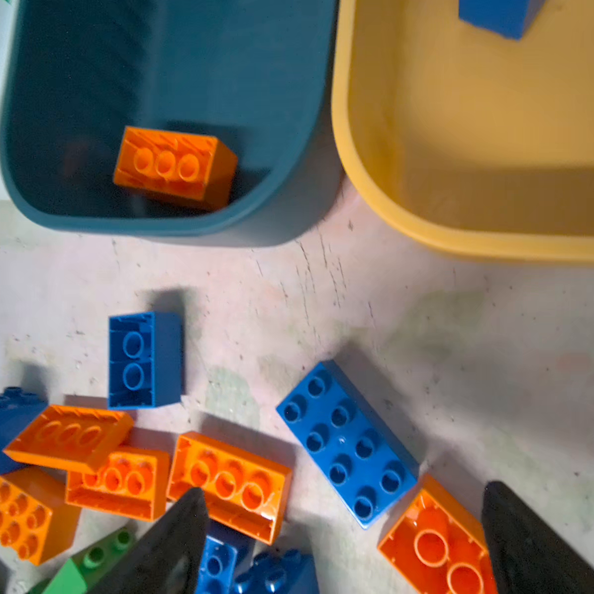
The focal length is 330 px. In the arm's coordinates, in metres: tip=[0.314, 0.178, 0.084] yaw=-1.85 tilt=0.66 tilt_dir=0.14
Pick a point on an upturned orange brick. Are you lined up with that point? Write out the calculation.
Upturned orange brick: pixel (433, 545)
Spot straight below the gripper: (374, 450)
Error right in the image: about 0.023 m
Error up in the image: about -0.034 m
Image right, in the arm's axes = (cos(yaw), sin(yaw)) = (cos(-1.85), sin(-1.85)) = (-0.276, -0.961)
Image up, in the arm's axes = (-sin(yaw), cos(yaw)) = (0.961, -0.276)
Move = error right * image right + error up * image up = 0.023 * (-0.276, -0.961) + (-0.034) * (0.961, -0.276) = (-0.039, -0.013) m
New position = tip + move = (0.314, 0.178) + (-0.039, -0.013) = (0.275, 0.165) m
Distance to move = sqrt((-0.039)^2 + (-0.013)^2) = 0.041 m
Lined up (within 0.02 m)? 0.041 >= 0.02, so no
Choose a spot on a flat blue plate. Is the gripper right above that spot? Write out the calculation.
Flat blue plate: pixel (347, 442)
Spot straight below the gripper: (374, 450)
Error right in the image: about -0.012 m
Error up in the image: about 0.002 m
Image right, in the arm's axes = (cos(yaw), sin(yaw)) = (cos(-1.85), sin(-1.85)) = (-0.276, -0.961)
Image up, in the arm's axes = (-sin(yaw), cos(yaw)) = (0.961, -0.276)
Move = error right * image right + error up * image up = -0.012 * (-0.276, -0.961) + 0.002 * (0.961, -0.276) = (0.005, 0.011) m
New position = tip + move = (0.314, 0.178) + (0.005, 0.011) = (0.319, 0.189) m
Distance to move = sqrt(0.005^2 + 0.011^2) = 0.012 m
Lined up (within 0.02 m)? 0.012 < 0.02, so yes
